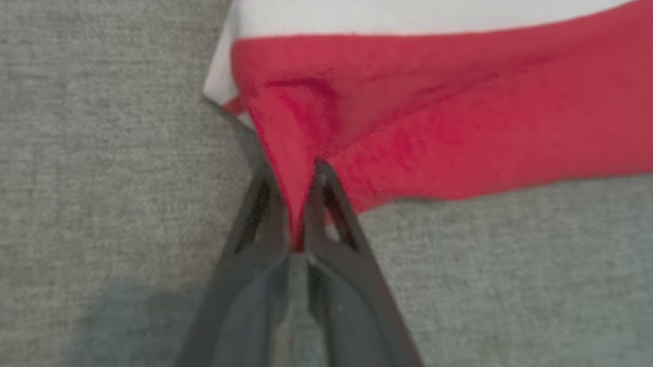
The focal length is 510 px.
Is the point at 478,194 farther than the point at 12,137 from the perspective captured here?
Yes

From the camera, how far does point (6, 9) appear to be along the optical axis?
0.092m

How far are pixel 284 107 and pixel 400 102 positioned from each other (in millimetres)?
25

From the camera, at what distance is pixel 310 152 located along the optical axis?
0.316 ft

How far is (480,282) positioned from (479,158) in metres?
0.026

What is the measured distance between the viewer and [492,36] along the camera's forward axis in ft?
0.341

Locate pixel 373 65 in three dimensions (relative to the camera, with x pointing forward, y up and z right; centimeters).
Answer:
(9.3, 2.2, 0.9)

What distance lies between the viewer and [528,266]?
0.377 feet

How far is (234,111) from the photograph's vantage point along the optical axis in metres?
0.100

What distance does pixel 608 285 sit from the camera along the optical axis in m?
0.121

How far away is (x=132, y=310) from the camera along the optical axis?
0.092 m

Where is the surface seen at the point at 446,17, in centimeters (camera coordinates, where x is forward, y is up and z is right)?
(10.1, 3.4, 2.5)

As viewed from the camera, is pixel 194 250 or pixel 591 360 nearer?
pixel 194 250

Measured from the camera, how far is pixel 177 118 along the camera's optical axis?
0.320 feet

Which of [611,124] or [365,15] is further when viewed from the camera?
[611,124]

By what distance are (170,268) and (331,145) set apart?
0.038 m

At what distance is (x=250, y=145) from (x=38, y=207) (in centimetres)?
3.9

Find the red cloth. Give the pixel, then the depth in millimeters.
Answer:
(576, 56), 119 millimeters
